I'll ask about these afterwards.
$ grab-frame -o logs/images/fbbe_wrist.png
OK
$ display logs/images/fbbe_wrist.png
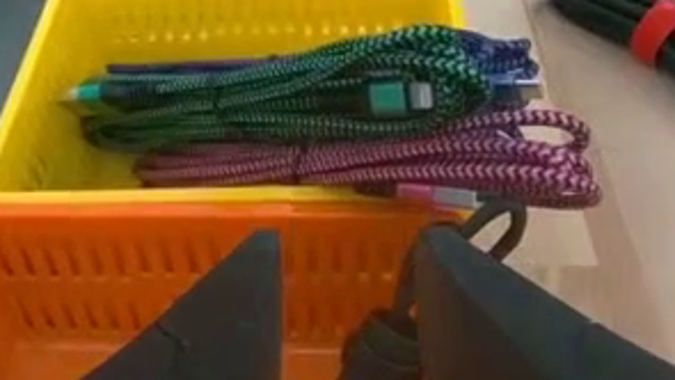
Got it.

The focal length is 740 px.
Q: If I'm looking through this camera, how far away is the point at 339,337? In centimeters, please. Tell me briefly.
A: About 22.7 centimeters.
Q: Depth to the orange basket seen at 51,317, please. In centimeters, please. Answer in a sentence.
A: Its depth is about 22.7 centimeters.
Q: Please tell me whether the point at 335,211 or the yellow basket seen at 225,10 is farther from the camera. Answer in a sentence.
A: I'd go with the yellow basket seen at 225,10.
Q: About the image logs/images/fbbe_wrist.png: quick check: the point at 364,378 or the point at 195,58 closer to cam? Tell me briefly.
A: The point at 364,378, by the look of it.
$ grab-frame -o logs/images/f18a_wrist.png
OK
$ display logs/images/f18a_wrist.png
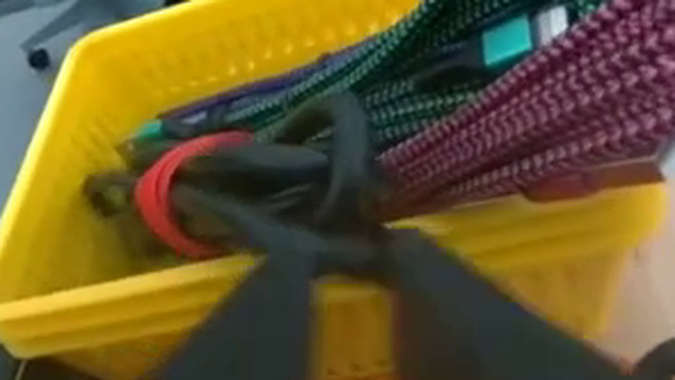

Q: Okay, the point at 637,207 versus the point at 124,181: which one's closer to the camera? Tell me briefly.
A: The point at 637,207.
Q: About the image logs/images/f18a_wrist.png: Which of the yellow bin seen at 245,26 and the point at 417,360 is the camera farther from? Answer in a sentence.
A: The yellow bin seen at 245,26 sits farther back.
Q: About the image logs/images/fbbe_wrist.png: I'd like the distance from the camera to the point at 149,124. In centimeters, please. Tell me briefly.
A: About 24.8 centimeters.
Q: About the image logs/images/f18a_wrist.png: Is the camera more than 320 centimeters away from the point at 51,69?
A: No
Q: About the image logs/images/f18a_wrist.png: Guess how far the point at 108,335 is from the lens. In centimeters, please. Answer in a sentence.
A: It's about 16.4 centimeters away.
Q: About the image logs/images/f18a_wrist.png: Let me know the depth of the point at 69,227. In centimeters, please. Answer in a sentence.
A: The camera is 20.0 centimeters from the point at 69,227.
